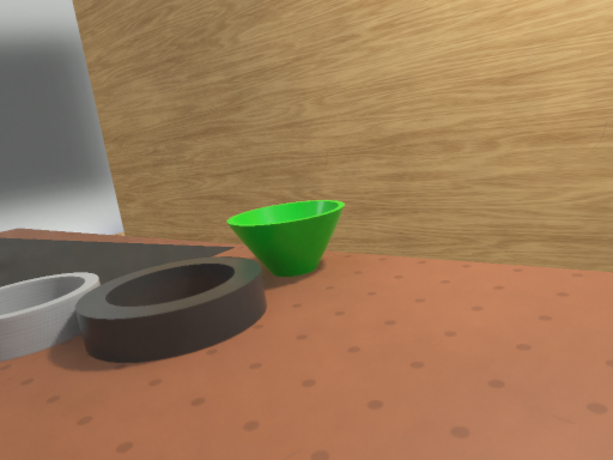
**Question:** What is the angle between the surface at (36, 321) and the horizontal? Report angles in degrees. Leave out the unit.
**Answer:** 90

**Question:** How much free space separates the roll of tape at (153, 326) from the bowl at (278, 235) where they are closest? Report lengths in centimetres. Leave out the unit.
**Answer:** 1.4

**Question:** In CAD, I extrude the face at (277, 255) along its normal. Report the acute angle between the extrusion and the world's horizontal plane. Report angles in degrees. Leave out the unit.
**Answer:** 32

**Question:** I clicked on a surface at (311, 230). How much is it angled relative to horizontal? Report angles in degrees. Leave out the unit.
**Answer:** 61

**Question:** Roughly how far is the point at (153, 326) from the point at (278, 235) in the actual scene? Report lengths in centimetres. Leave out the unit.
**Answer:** 10.9

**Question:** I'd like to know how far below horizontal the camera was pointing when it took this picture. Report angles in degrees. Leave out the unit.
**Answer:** 12

